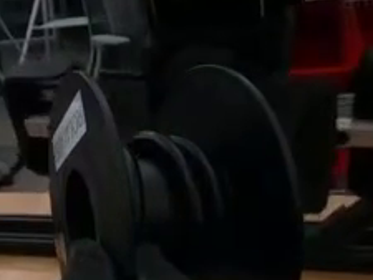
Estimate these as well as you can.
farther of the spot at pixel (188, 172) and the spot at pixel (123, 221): The spot at pixel (188, 172).
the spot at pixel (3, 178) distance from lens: 293.7 centimetres.
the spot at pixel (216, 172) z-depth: 14.2 centimetres.
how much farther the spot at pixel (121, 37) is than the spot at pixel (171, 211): 306.5 centimetres.
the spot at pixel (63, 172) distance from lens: 14.1 centimetres.
